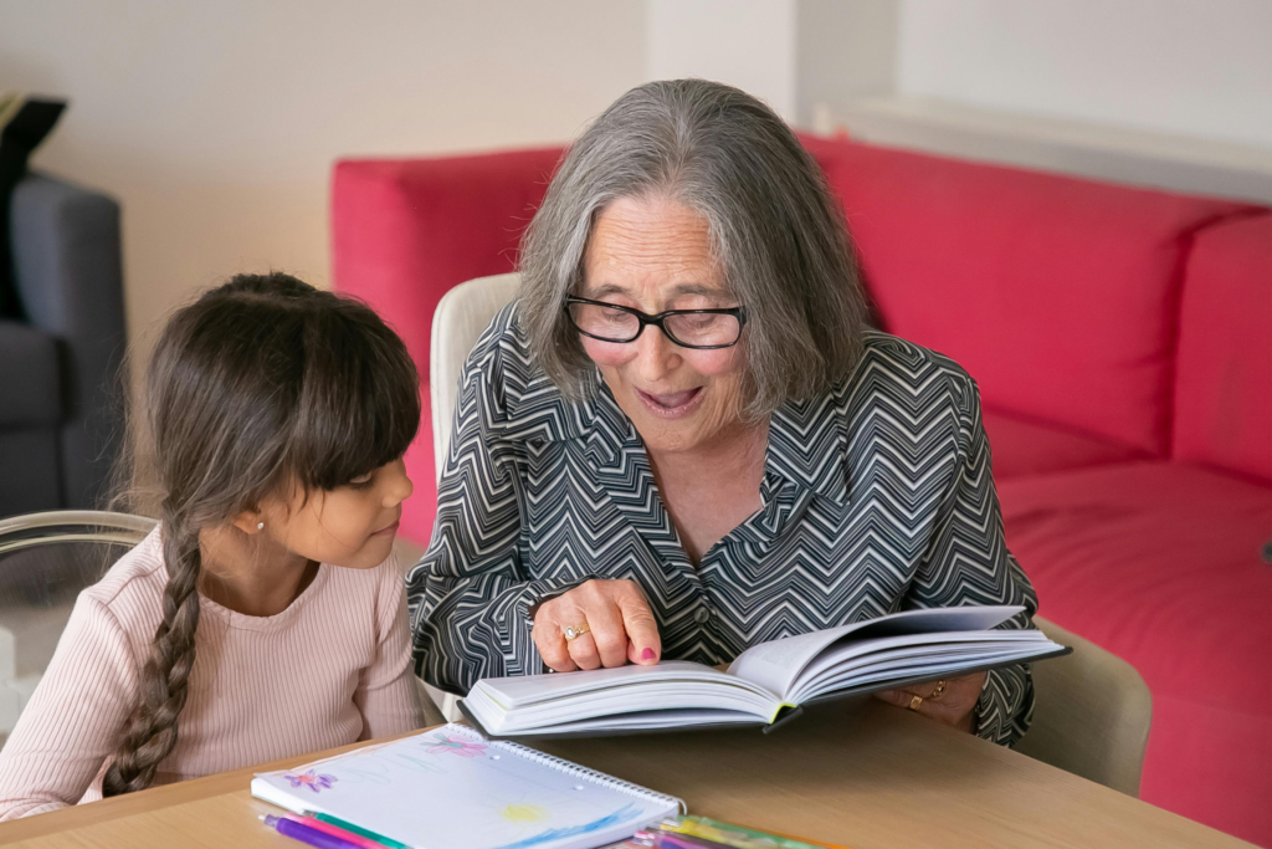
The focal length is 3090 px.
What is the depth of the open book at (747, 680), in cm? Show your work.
Edge pixels: (481, 726), (1048, 638)
True size ≈ 33.5 cm
Size in pixels = √((1048 - 481)² + (726 - 638)²) = 574 px
Distance = focal length · true size / size in pixels = 3090 · 33.5 / 574 = 180.3 cm
